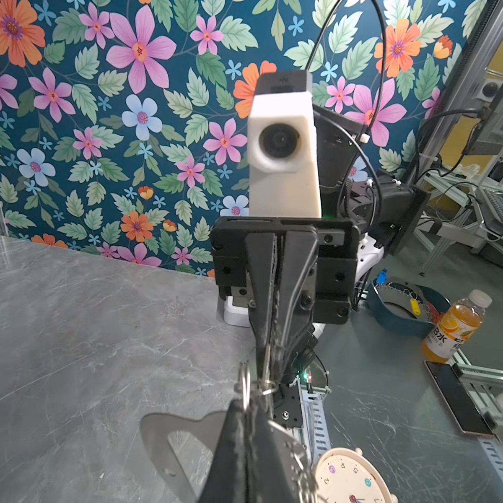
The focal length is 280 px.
- Tell me the distance from the viewpoint to the round clock. I need it in cm. No need to be exact.
- Roughly 44 centimetres.
- So how long's the orange juice bottle? I need it in cm. No need to be exact.
- Roughly 20 centimetres.
- In three-dimensional space, how far apart are the round clock near <349, 479> and the orange juice bottle near <463, 317>? I need it in cm. No need to be exact.
- Roughly 45 centimetres.
